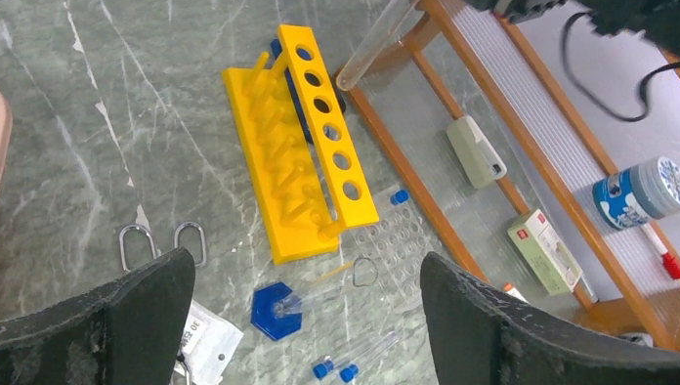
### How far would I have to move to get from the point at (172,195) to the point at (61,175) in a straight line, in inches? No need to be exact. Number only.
4

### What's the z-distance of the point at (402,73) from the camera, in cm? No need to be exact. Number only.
66

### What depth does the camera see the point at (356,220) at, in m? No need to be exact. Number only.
0.39

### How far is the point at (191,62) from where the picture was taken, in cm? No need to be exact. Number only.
48

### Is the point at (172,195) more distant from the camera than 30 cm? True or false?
true

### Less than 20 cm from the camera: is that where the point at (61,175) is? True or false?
false

